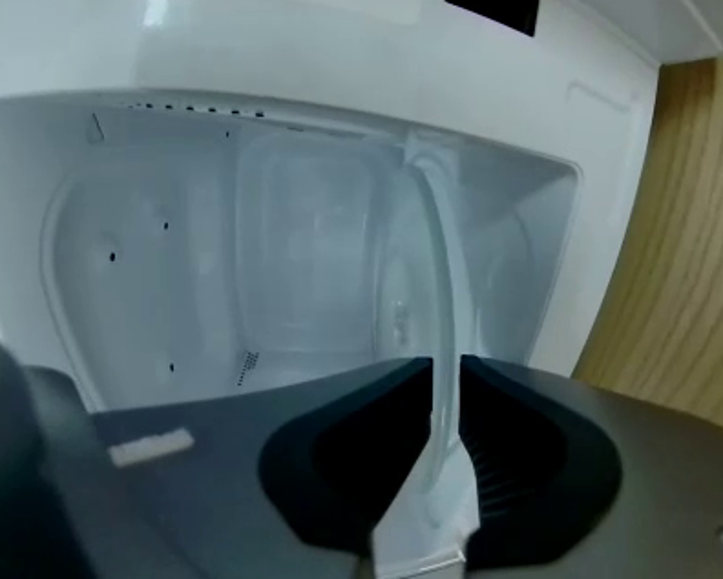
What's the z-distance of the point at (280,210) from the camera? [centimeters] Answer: The point at (280,210) sits about 30.8 cm away.
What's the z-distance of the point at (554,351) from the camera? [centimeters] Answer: The point at (554,351) sits about 8.0 cm away.
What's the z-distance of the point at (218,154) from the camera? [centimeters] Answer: The point at (218,154) sits about 24.4 cm away.
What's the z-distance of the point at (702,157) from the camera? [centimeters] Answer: The point at (702,157) sits about 3.7 cm away.
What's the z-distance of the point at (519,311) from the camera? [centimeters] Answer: The point at (519,311) sits about 9.6 cm away.
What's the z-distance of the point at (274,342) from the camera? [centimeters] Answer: The point at (274,342) sits about 37.9 cm away.
